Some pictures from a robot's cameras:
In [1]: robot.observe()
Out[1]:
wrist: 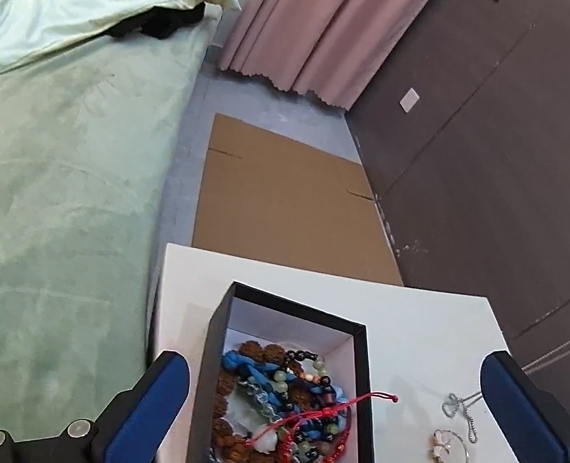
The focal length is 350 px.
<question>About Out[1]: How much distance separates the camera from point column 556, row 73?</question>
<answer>70.0 cm</answer>
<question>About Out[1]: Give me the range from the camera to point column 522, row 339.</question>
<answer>67.7 cm</answer>
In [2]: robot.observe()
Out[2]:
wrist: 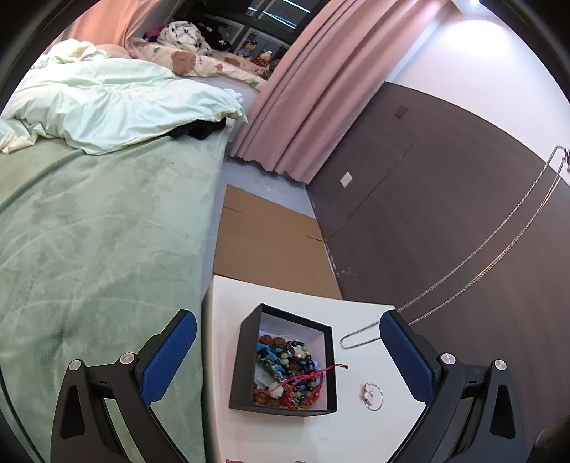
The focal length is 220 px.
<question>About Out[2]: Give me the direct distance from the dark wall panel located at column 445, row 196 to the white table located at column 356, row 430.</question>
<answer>93.5 cm</answer>
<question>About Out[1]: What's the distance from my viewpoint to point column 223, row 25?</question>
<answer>136.1 cm</answer>
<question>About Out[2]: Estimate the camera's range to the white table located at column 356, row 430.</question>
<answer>23.2 cm</answer>
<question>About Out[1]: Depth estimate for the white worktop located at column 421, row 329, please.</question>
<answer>36.2 cm</answer>
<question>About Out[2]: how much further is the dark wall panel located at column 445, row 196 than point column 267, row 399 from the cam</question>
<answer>55.8 cm</answer>
